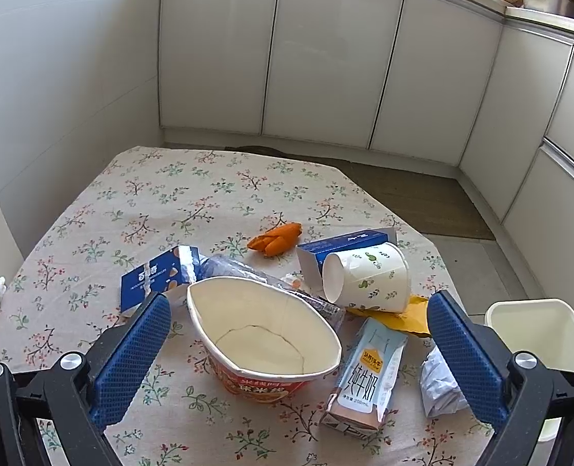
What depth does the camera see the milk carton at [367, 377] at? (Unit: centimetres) 27.2
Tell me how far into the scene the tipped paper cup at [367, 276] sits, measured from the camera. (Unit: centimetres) 30.3
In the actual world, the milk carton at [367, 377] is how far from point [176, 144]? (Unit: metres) 1.140
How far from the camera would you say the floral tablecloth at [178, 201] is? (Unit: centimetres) 46.7
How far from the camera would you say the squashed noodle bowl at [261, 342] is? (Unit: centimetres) 31.6
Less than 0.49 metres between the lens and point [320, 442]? yes
